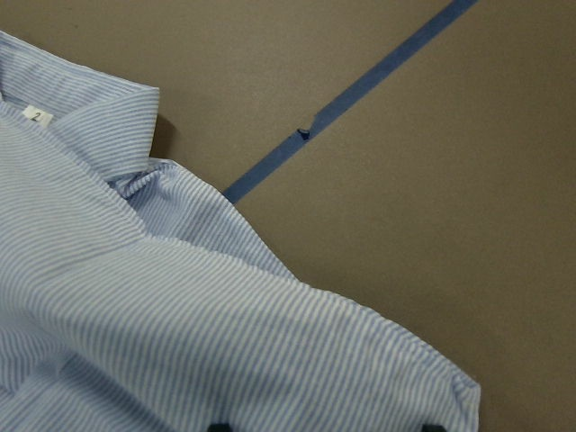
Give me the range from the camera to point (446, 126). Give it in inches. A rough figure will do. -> 8 inches
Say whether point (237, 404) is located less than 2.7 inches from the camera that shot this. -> Nope
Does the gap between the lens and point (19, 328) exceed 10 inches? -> Nope
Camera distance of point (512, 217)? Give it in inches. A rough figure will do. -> 7 inches
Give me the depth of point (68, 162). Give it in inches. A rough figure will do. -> 8 inches
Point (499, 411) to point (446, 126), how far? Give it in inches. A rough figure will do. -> 5 inches
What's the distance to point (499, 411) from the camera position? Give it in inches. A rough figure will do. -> 6 inches
